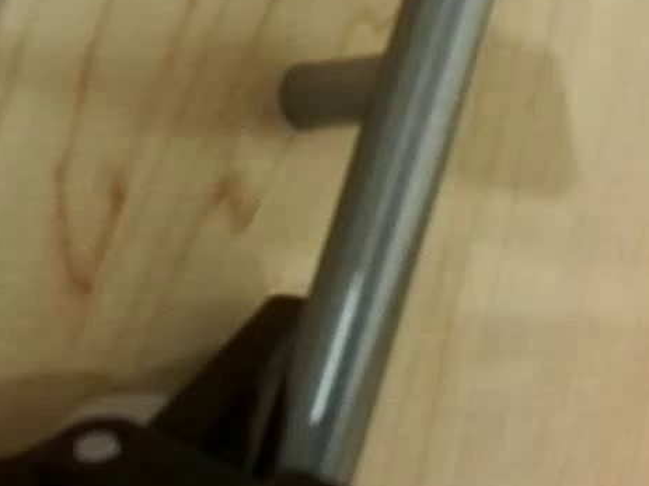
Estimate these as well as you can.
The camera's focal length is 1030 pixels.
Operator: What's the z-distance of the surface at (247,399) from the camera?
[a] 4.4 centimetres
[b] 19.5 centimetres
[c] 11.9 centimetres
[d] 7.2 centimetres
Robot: [c] 11.9 centimetres
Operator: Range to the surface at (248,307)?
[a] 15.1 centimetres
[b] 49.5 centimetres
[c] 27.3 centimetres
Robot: [a] 15.1 centimetres
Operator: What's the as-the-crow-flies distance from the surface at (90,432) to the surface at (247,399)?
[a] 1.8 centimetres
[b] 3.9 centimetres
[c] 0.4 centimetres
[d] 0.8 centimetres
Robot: [a] 1.8 centimetres
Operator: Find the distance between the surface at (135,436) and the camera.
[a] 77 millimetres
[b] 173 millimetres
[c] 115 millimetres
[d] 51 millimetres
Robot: [c] 115 millimetres
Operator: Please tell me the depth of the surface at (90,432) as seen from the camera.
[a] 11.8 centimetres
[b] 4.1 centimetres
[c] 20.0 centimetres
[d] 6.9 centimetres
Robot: [a] 11.8 centimetres
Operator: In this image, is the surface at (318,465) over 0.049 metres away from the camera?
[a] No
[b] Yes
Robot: [b] Yes
